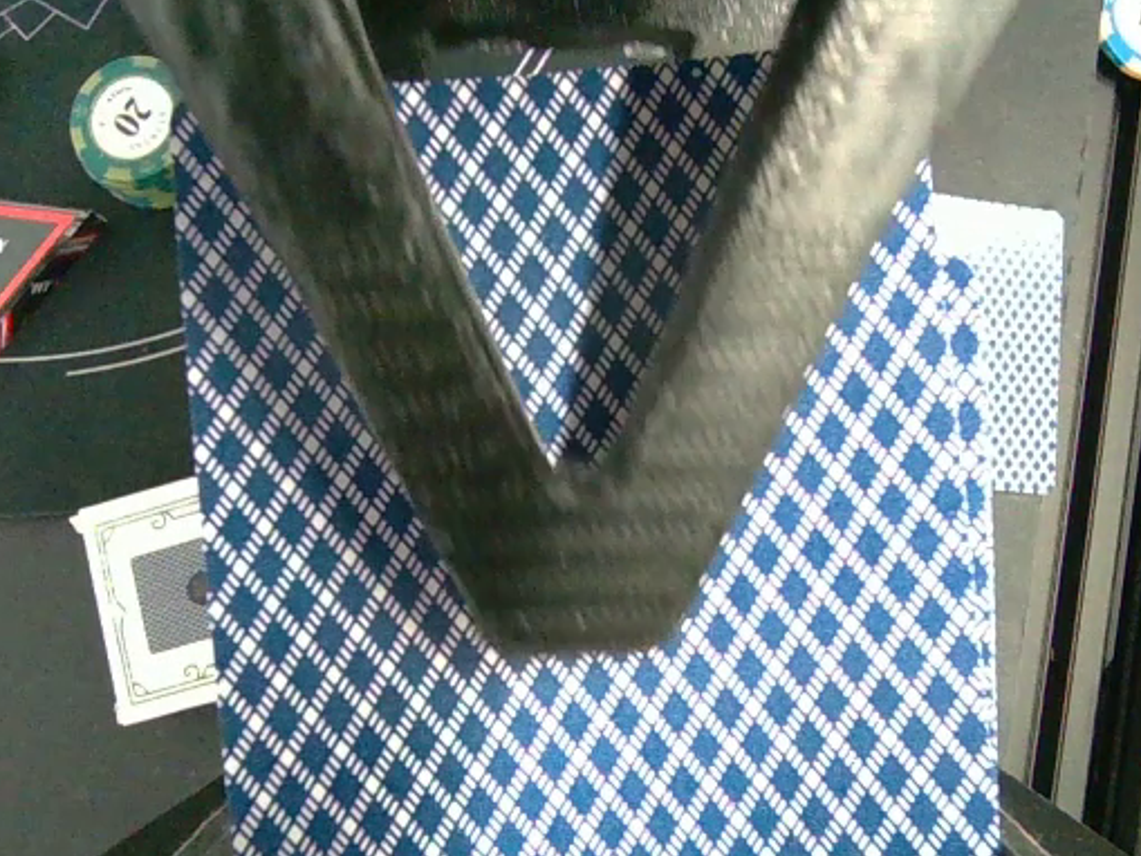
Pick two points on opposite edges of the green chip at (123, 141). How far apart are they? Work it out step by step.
Real span ≈ 4.3 cm
Opposite edges: (122, 199), (125, 56)
Apparent span = √((125 − 122)² + (199 − 56)²) = 143 px
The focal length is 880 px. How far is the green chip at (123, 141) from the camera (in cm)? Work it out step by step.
Distance from the camera = focal length × real span ÷ apparent span = 880 × 4.3 ÷ 143 = 26.5 cm
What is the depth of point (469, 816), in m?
0.068
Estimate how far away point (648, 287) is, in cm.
7.3
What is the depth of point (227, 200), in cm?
6.6
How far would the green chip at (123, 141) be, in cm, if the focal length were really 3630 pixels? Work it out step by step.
Distance from the camera = focal length × real span ÷ apparent span = 3630 × 4.3 ÷ 143 = 109.2 cm
